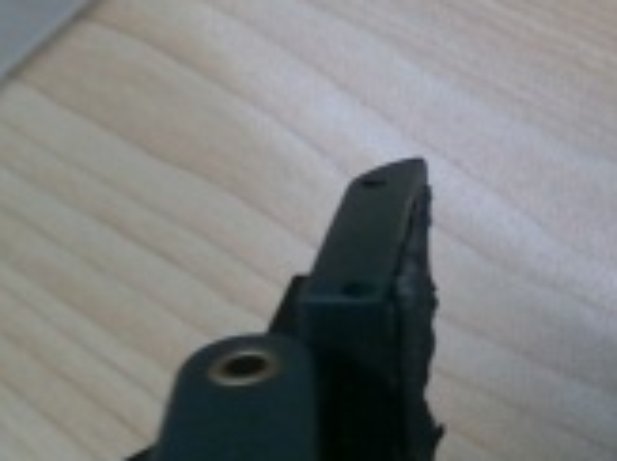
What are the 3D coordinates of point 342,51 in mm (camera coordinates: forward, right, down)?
(157, 7, -34)

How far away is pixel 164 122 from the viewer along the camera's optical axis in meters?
0.160

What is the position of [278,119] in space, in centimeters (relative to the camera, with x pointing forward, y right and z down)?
(15.4, -0.5, -2.0)

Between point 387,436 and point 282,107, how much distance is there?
9.0 cm

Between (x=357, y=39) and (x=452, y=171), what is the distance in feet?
0.119

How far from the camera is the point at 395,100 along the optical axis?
14.9 cm

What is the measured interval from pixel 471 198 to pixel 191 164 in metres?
0.051

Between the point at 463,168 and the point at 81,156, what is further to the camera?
the point at 81,156

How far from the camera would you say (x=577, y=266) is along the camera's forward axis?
4.90 inches

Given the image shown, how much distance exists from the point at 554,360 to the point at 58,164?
0.315 feet

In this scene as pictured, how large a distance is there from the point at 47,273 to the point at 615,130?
0.324 ft

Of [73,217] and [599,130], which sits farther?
[73,217]

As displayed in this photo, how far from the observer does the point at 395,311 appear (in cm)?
7.3

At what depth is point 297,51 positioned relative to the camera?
16.0 cm

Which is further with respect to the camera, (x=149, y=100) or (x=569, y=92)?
(x=149, y=100)

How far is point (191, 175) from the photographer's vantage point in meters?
0.152

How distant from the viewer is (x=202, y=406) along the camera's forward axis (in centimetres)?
6.8

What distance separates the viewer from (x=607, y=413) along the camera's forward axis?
113mm

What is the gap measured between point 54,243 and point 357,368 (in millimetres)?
92

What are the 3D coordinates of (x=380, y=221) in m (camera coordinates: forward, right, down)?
(0.086, 0.008, -0.001)

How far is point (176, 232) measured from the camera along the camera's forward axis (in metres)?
0.148
